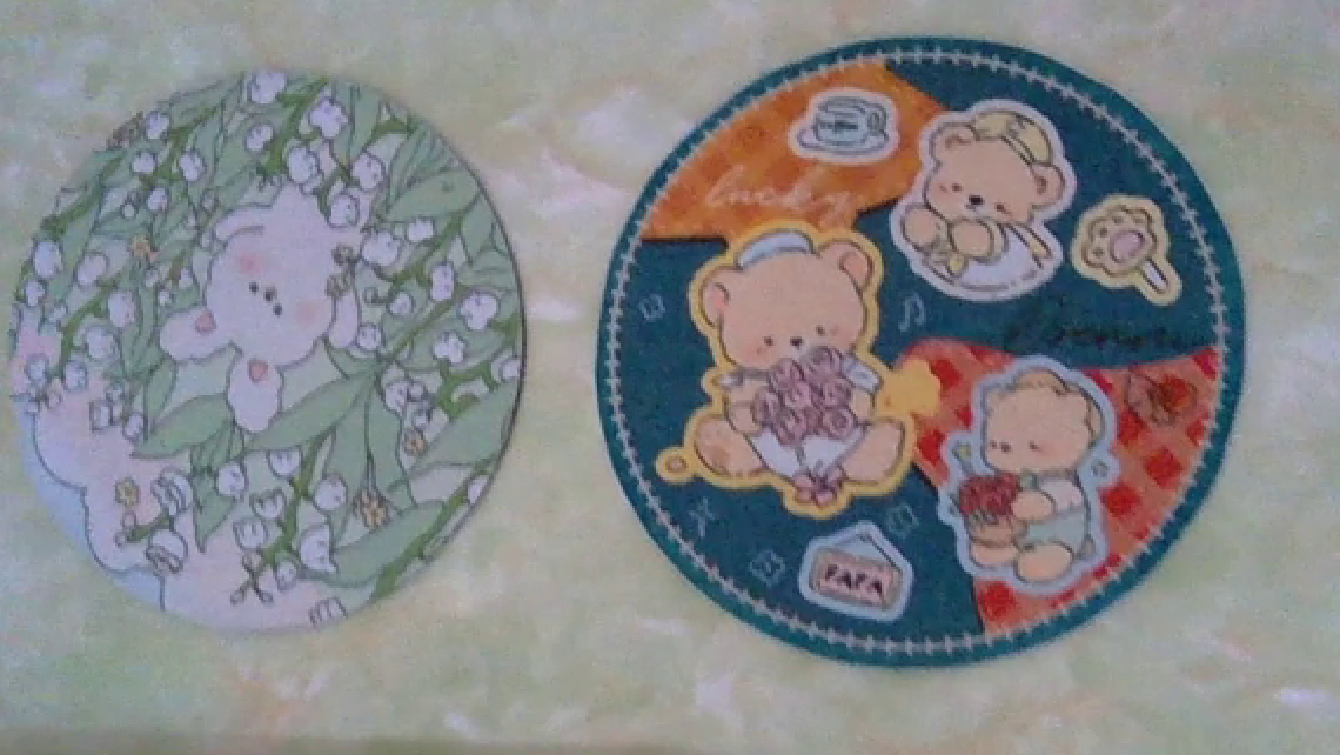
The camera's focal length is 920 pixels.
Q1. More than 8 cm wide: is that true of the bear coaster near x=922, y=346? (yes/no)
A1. yes

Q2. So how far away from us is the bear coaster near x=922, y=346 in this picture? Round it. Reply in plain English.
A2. The depth is 26 cm.

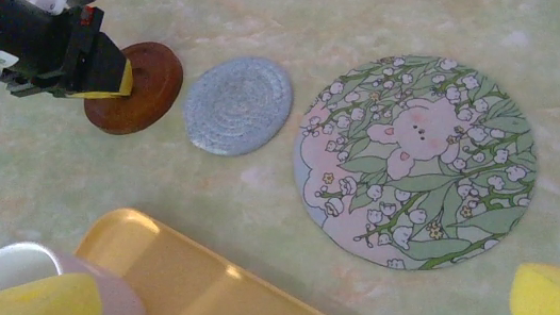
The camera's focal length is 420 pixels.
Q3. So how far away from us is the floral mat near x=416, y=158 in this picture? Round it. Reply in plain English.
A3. The depth is 32 cm.

